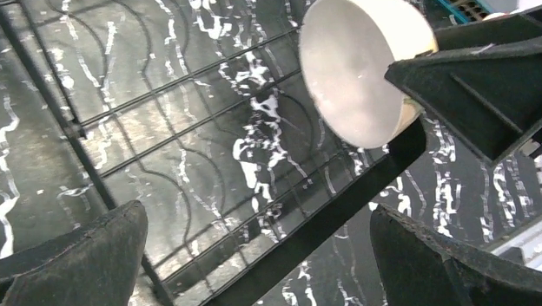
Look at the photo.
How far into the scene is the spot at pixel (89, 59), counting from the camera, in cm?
About 28.3 cm from the camera.
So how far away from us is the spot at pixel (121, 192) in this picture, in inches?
Looks like 11.2 in.
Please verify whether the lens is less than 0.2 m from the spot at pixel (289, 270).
no
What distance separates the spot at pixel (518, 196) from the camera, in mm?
Roughly 591 mm.
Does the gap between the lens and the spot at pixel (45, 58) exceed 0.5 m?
no
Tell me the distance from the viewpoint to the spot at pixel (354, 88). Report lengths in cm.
I'd estimate 30.1 cm.
